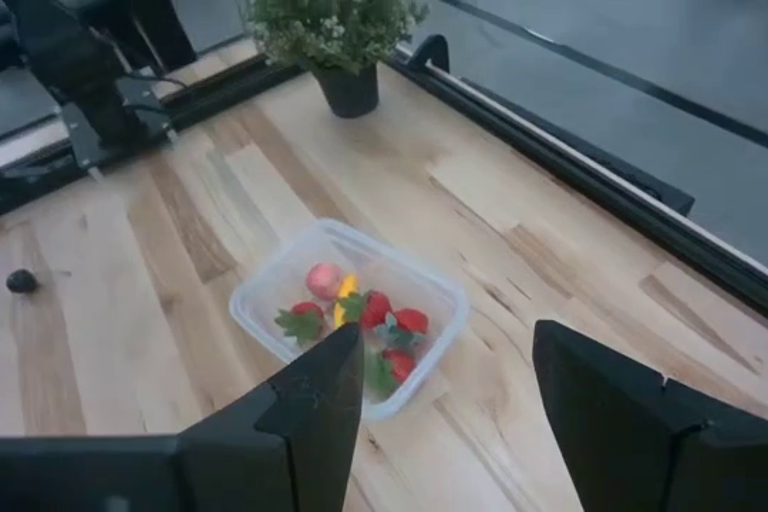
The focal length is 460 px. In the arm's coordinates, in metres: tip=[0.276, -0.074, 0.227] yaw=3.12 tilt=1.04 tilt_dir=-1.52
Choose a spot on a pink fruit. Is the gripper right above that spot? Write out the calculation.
Pink fruit: at (326, 275)
Spot straight below the gripper: below the image
Offset right in the image ~ -0.108 m
Offset up in the image ~ 0.192 m
Image right, in the arm's axes = (cos(yaw), sin(yaw)) = (cos(3.12), sin(3.12)) = (-1.000, 0.022)
Image up, in the arm's axes = (-sin(yaw), cos(yaw)) = (-0.022, -1.000)
Move = offset right * image right + offset up * image up = -0.108 * (-1.000, 0.022) + 0.192 * (-0.022, -1.000) = (0.104, -0.194) m
New position = tip + move = (0.276, -0.074) + (0.104, -0.194) = (0.380, -0.268) m
Distance to move = sqrt(0.104**2 + (-0.194)**2) = 0.220 m
Lined up (within 0.02 m)? 0.220 >= 0.02, so no
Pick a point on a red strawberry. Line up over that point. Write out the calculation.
Red strawberry: at (411, 319)
Spot straight below the gripper: below the image
Offset right in the image ~ -0.032 m
Offset up in the image ~ 0.140 m
Image right, in the arm's axes = (cos(yaw), sin(yaw)) = (cos(3.12), sin(3.12)) = (-1.000, 0.022)
Image up, in the arm's axes = (-sin(yaw), cos(yaw)) = (-0.022, -1.000)
Move = offset right * image right + offset up * image up = -0.032 * (-1.000, 0.022) + 0.140 * (-0.022, -1.000) = (0.029, -0.141) m
New position = tip + move = (0.276, -0.074) + (0.029, -0.141) = (0.305, -0.215) m
Distance to move = sqrt(0.029**2 + (-0.141)**2) = 0.144 m
Lined up to begin with (within 0.02 m)? 0.144 >= 0.02, so no
